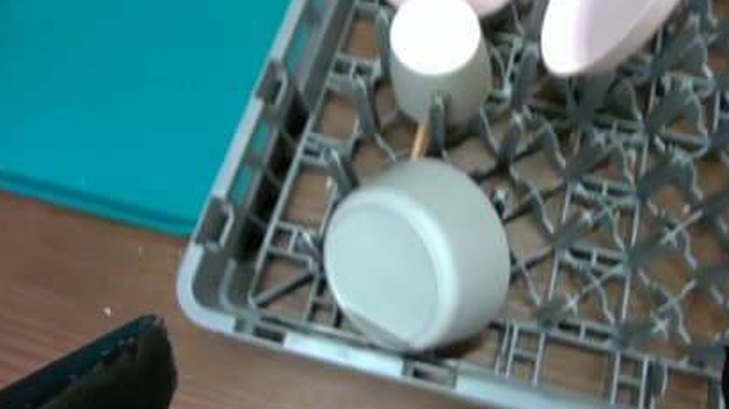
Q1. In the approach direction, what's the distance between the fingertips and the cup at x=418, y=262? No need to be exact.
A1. 17 cm.

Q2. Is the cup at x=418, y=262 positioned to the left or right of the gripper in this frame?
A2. Left.

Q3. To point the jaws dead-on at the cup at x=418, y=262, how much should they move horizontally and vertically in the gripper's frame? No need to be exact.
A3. Left 2 cm, then down 11 cm.

